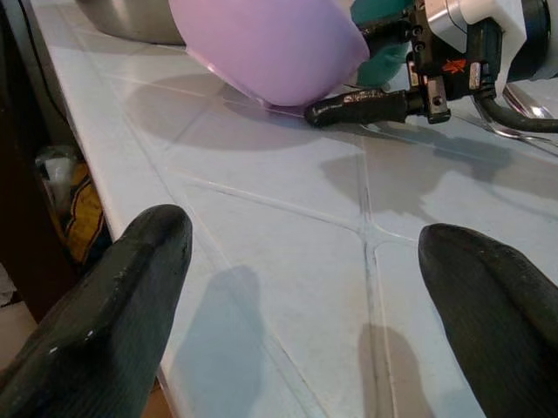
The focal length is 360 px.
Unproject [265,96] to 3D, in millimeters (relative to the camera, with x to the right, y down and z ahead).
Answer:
(-11, -75, 236)

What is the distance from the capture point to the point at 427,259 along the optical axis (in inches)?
3.81

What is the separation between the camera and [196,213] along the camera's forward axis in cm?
15.8

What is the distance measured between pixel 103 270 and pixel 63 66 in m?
0.308

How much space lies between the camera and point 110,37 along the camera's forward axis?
1.265 ft

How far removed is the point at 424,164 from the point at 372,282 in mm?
112

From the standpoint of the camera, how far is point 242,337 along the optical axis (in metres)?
0.112

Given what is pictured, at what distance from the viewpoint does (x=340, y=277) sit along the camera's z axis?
5.34 inches

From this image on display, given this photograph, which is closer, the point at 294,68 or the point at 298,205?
the point at 298,205

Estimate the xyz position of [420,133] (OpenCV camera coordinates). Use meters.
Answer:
(0.099, -0.053, 0.251)

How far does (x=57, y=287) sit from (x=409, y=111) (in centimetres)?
49.1

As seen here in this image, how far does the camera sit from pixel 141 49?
0.359 m

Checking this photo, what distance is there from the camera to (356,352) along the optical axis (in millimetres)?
111

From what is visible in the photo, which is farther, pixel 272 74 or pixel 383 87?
pixel 383 87

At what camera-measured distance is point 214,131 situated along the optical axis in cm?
22.4

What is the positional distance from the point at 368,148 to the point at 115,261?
186 millimetres

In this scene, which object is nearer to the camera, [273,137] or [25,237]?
[273,137]

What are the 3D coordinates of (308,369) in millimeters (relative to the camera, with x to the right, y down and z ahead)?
(8, 48, 105)

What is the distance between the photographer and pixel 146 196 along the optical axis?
16.5cm

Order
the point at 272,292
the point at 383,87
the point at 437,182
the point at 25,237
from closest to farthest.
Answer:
1. the point at 272,292
2. the point at 437,182
3. the point at 383,87
4. the point at 25,237

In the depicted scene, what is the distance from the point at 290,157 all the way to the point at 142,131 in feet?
0.305

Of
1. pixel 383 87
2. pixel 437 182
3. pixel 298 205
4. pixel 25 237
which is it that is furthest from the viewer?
pixel 25 237

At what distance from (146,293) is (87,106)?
0.218m
